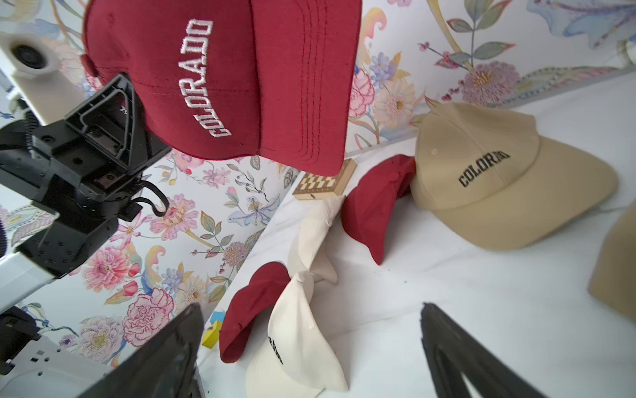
If this image were rotated 180 degrees, on which side of the dark red cap at pixel 257,296 would the tan cap at pixel 502,181 be, left or right? -> left
Which direction in the picture, right or left, would the tan cap at pixel 502,181 travel if it were pushed directly toward the gripper? -> left
Reading the picture as a north-up map, is the dark red cap at pixel 257,296 further south than the tan cap at pixel 502,181? -> yes
In a depth map coloured red for near and blue for far, would the tan cap at pixel 502,181 be bluer than the dark red cap at pixel 257,296? -> no
